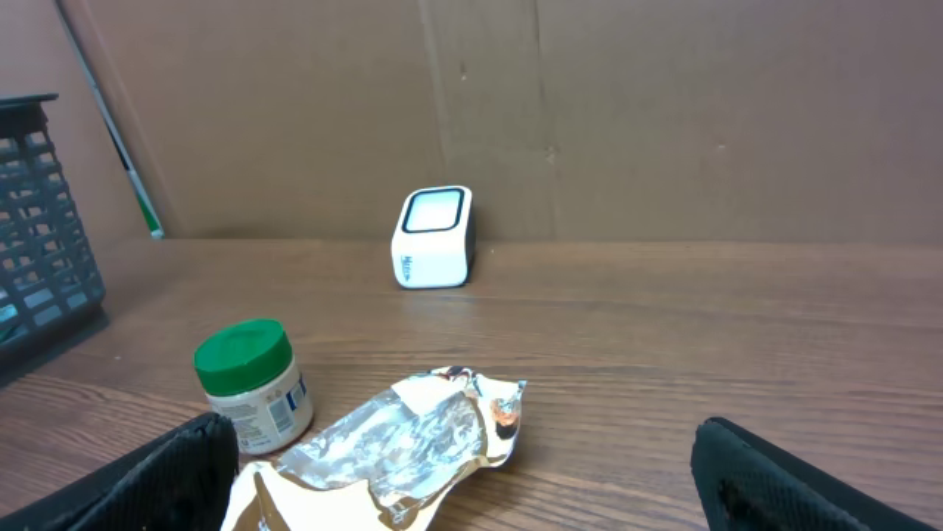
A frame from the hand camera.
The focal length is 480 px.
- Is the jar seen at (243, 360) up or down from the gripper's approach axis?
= down
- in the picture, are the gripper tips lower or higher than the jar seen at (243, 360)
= lower
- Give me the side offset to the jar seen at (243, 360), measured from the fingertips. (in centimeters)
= left 15.6
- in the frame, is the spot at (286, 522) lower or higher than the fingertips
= lower
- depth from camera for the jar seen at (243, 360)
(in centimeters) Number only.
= 33.0
